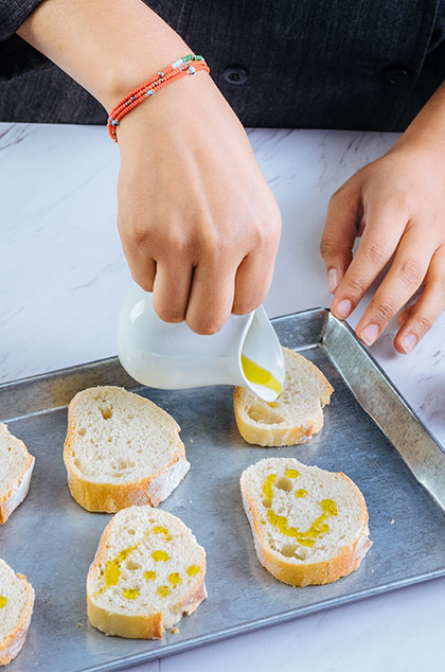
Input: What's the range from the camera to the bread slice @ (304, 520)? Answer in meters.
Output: 0.705 meters.
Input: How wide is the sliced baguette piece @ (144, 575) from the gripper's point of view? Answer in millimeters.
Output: 72 millimeters.
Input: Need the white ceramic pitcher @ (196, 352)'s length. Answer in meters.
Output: 0.096 meters.
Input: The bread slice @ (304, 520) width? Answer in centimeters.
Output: 7.0 centimeters.
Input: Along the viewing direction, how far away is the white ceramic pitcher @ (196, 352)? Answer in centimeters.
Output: 70.2 centimeters.
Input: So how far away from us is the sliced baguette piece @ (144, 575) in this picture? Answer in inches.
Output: 26.3 inches.
